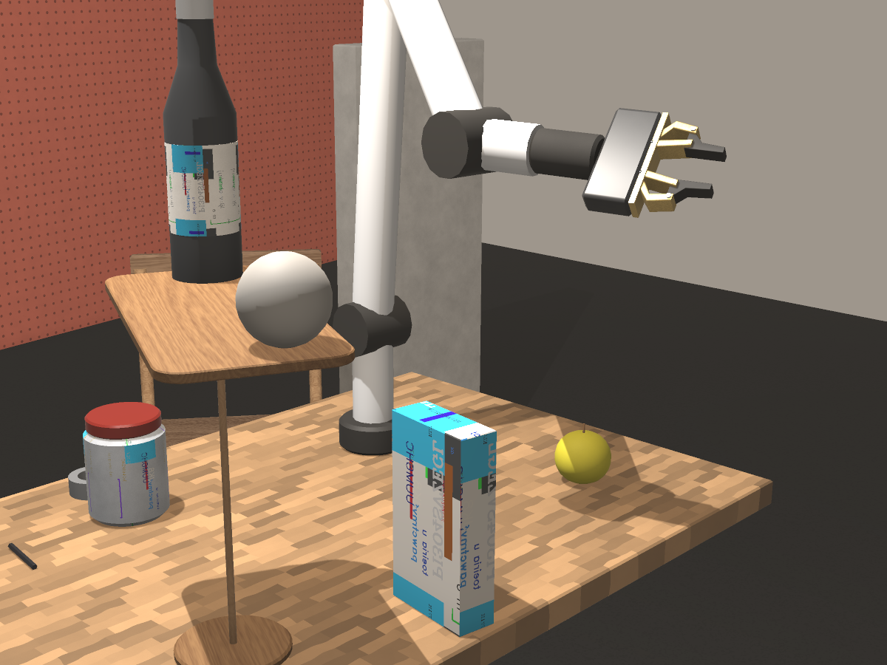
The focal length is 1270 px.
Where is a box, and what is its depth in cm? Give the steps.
Pixel: (444, 516)
Edges: (444, 408), (444, 626)
Span in the image = 626 - 408 = 218 px
Real span ≈ 18.8 cm
Distance from the camera = focal length * real span / span in the image = 1270 * 18.8 / 218 = 109.5 cm
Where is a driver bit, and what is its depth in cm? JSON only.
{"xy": [22, 556], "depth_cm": 121.3}
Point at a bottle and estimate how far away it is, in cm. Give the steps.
Pixel: (201, 157)
Edges: (164, 143), (236, 139)
Span in the image = sqrt((236 - 164)^2 + (143 - 139)^2) = 72 px
Real span ≈ 5.9 cm
Distance from the camera = focal length * real span / span in the image = 1270 * 5.9 / 72 = 104.1 cm
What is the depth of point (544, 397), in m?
4.49
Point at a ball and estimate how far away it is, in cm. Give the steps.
Pixel: (284, 299)
Edges: (236, 299), (332, 299)
Span in the image = 332 - 236 = 96 px
Real span ≈ 6.5 cm
Distance from the camera = focal length * real span / span in the image = 1270 * 6.5 / 96 = 86.0 cm
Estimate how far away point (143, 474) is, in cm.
127.7
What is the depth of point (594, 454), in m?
1.37
